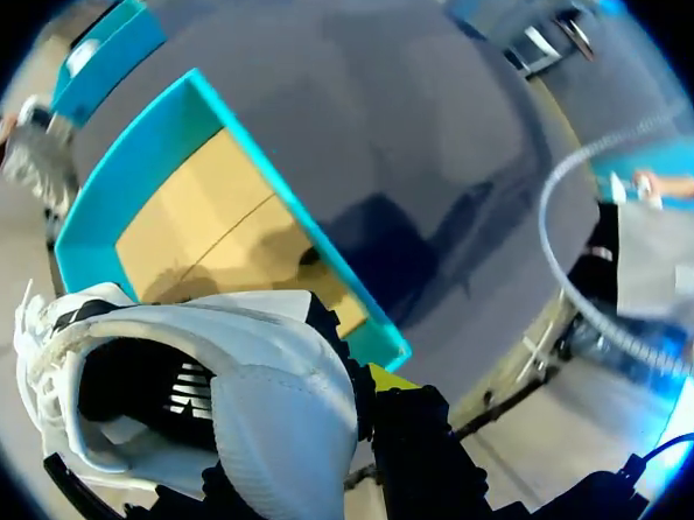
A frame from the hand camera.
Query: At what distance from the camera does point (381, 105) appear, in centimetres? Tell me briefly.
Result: 33.1 cm, roughly.
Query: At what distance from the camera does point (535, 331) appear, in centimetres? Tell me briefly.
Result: 122.9 cm, roughly.
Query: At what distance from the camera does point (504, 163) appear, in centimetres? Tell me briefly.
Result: 35.5 cm, roughly.
